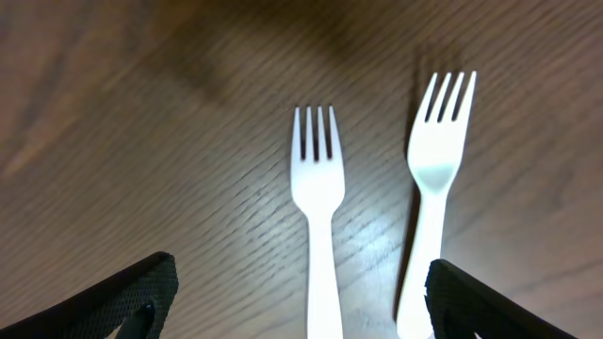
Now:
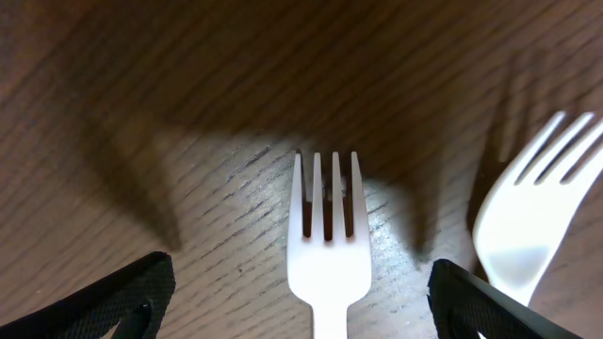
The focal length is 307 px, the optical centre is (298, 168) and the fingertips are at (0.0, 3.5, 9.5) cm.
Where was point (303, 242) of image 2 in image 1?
[301, 162]
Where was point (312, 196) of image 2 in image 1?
[306, 135]
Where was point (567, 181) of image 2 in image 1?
[455, 118]
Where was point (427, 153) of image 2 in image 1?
[373, 106]
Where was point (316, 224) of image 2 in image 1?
[308, 150]
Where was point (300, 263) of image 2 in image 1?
[299, 180]
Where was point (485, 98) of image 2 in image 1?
[404, 72]
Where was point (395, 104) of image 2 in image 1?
[353, 76]
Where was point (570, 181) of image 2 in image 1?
[456, 118]
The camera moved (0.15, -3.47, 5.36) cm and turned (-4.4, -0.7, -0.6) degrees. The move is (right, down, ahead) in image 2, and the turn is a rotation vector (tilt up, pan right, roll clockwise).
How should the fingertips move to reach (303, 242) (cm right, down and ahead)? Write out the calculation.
Same point in image 1: (301, 162)
Lens distortion: small
With the camera's turn undone = (301, 162) rotated by (4.4, 0.7, 0.6) degrees = (305, 138)
Shift in y = 138 − 242 = -104 px
Pixels from centre = 138 − 168 = -30 px
Depth = (focal length × move down − pixels from centre × move ahead) ÷ shift = (307 × (-3.47) − (-30) × 5.36) ÷ (-104) = (-1065.29 − (-160.8)) ÷ (-104) = -904.49 ÷ (-104) = 8.7 cm
Right of the camera = (x − centre x) × depth ÷ focal length = (303 − 298) × 8.7 ÷ 307 = 0.1 cm
Down from the camera = (y − centre y) × depth ÷ focal length = (242 − 168) × 8.7 ÷ 307 = 2.1 cm
From the fingertips = (right, down, depth) − fingertips = (0.1, 2.1, 8.7) − (0.0, 3.5, 9.5) = (0.1, -1.4, -0.8) cm
Between the fingers? maybe
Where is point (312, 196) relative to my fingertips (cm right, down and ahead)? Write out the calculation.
Same point in image 1: (306, 135)
Lens distortion: small
With the camera's turn undone = (306, 135) rotated by (4.4, 0.7, 0.6) degrees = (310, 111)
Shift in y = 111 − 196 = -85 px
Pixels from centre = 111 − 168 = -57 px
Depth = (focal length × move down − pixels from centre × move ahead) ÷ shift = (307 × (-3.47) − (-57) × 5.36) ÷ (-85) = (-1065.29 − (-305.52)) ÷ (-85) = -759.77 ÷ (-85) = 8.9 cm
Right of the camera = (x − centre x) × depth ÷ focal length = (312 − 298) × 8.9 ÷ 307 = 0.4 cm
Down from the camera = (y − centre y) × depth ÷ focal length = (196 − 168) × 8.9 ÷ 307 = 0.8 cm
From the fingertips = (right, down, depth) − fingertips = (0.4, 0.8, 8.9) − (0.0, 3.5, 9.5) = (0.4, -2.7, -0.6) cm
Between the fingers? no
